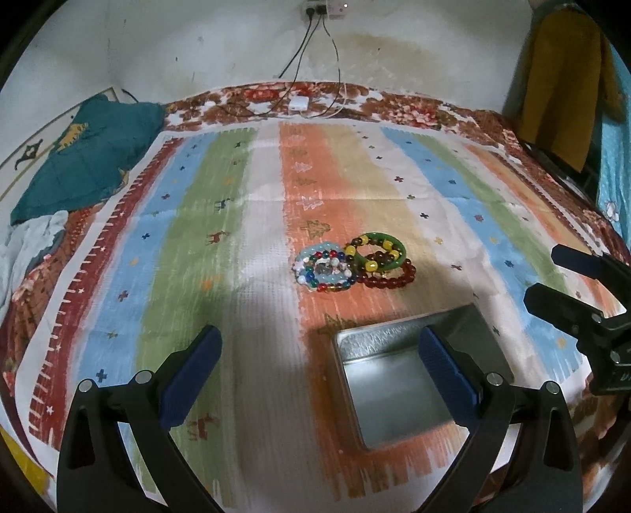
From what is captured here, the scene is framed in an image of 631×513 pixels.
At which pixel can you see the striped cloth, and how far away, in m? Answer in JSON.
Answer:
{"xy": [197, 237], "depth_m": 0.320}

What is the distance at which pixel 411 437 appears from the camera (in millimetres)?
118

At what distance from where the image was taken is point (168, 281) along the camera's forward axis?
0.872ft

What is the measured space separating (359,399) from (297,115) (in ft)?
2.682

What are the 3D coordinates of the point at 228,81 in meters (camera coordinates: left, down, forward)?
(0.392, -0.774, 0.782)

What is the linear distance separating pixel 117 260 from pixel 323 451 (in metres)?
0.375

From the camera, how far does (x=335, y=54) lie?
0.750 metres

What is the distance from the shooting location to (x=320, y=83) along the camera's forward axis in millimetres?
838

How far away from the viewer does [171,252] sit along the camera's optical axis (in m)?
0.298

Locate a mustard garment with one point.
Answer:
(560, 79)

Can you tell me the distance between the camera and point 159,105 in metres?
0.645

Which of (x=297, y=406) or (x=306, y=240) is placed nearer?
(x=297, y=406)

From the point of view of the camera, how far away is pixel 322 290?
0.910 feet

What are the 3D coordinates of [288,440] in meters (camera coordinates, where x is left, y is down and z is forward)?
(0.026, 0.153, 0.163)

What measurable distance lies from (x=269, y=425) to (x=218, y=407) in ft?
0.158

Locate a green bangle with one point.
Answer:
[396, 245]

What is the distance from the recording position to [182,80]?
2.342 feet

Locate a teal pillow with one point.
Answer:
(83,154)

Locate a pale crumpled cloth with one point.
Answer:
[32,245]

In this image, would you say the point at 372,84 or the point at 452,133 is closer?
the point at 452,133

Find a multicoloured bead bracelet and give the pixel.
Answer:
(322,270)

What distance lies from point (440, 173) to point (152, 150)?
795mm

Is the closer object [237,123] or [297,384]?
[297,384]
